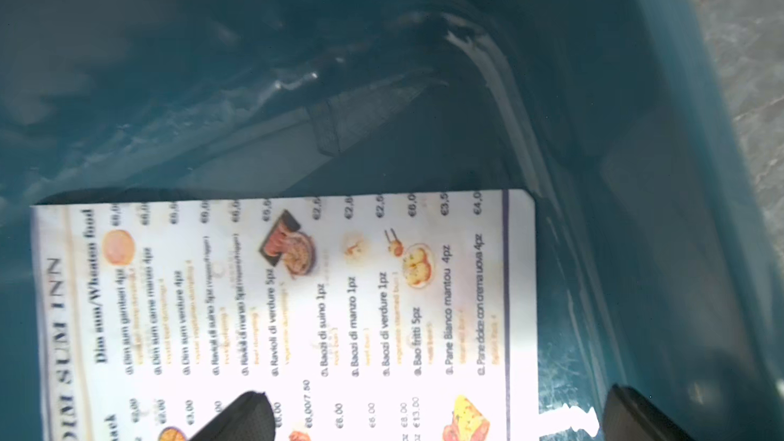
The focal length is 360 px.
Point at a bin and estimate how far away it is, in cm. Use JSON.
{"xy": [380, 65], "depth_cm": 12.7}
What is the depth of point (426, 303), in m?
0.133
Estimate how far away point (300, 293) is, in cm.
13.7
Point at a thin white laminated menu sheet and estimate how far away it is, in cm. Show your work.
Position in the image: (358, 305)
Opposite edges: (41, 366), (536, 356)
Size in pixels = sqrt((536 - 41)**2 + (366 - 356)**2) = 495 px
Actual size ~ 20.1 cm
Depth = focal length * actual size / size in pixels = 360 * 20.1 / 495 = 14.6 cm
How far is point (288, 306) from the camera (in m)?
0.138
